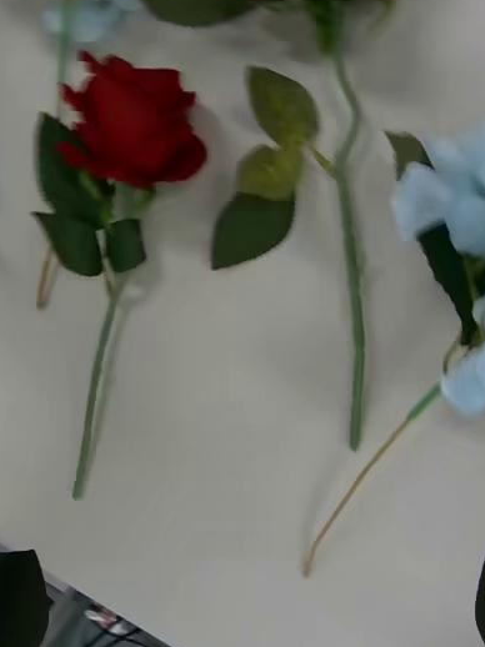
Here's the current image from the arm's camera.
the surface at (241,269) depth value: 31 cm.
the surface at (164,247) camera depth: 32 cm.
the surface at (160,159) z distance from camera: 27 cm.
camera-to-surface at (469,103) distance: 25 cm.
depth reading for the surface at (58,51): 34 cm.
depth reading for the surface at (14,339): 39 cm.
